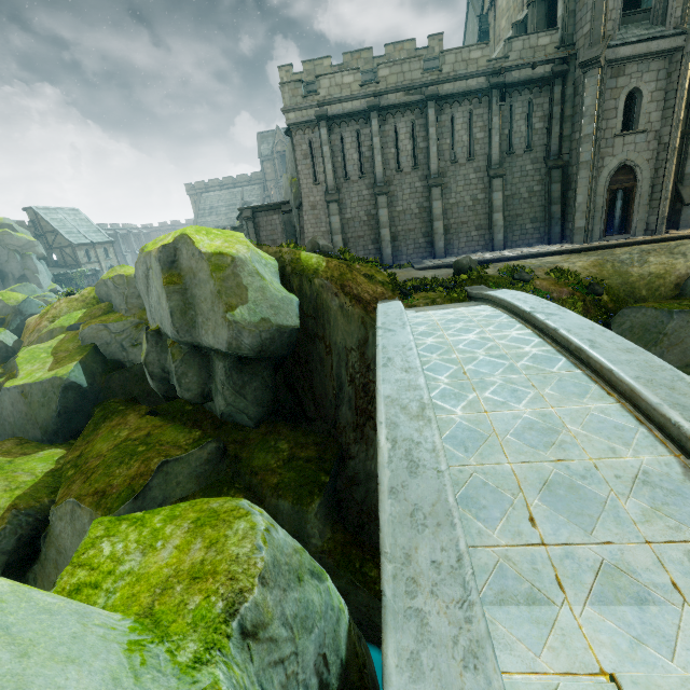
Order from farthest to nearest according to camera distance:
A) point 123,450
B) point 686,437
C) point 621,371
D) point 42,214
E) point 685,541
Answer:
point 42,214
point 123,450
point 621,371
point 686,437
point 685,541

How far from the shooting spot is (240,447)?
11.8m

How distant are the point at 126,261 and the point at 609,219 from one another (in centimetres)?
7737

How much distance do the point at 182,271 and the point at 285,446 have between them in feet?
21.4

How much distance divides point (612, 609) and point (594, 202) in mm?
21670

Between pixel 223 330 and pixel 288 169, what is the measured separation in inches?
973

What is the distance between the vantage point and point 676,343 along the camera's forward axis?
10938 millimetres

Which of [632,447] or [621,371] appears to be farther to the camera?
[621,371]

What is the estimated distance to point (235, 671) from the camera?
88.3 inches

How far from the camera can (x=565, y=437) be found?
13.4 feet

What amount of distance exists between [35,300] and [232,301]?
1054 inches

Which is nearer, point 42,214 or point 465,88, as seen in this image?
point 465,88

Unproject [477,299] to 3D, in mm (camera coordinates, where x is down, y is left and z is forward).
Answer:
(-1500, -4325, 11297)

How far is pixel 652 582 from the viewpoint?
9.08 ft

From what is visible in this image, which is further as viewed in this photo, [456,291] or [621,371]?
[456,291]

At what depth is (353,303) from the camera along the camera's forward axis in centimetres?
1202

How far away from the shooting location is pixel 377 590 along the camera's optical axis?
9172 mm

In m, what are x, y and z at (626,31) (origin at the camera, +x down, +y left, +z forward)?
(-14.82, -13.34, 16.33)

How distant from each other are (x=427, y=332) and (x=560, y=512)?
483 cm

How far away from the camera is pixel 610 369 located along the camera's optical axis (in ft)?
15.3

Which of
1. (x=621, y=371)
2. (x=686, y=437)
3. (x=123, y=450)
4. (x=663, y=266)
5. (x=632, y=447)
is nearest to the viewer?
(x=686, y=437)

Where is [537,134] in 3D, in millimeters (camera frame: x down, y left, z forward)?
(-11951, -10912, 19562)

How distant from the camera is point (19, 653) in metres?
1.53
